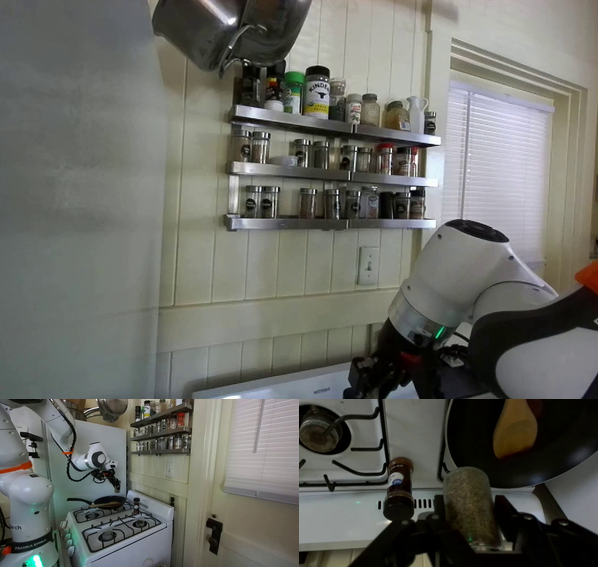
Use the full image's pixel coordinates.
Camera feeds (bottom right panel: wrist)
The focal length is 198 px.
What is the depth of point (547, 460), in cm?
34.4
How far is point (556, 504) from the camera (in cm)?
52.1
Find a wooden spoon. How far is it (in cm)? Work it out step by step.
Location: (515, 436)
Edge pixels: (497, 423), (537, 423)
Size in the image = 537 - 497 = 40 px
Physical size ≈ 6.2 cm
Distance from the camera = focal length * physical size / size in the image = 198 * 6.2 / 40 = 30.7 cm
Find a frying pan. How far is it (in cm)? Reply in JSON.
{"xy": [560, 449], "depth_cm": 33.2}
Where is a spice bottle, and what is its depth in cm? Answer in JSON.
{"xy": [470, 493], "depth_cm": 15.5}
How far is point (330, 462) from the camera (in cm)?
39.2
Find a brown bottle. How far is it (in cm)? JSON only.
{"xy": [400, 488], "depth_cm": 33.1}
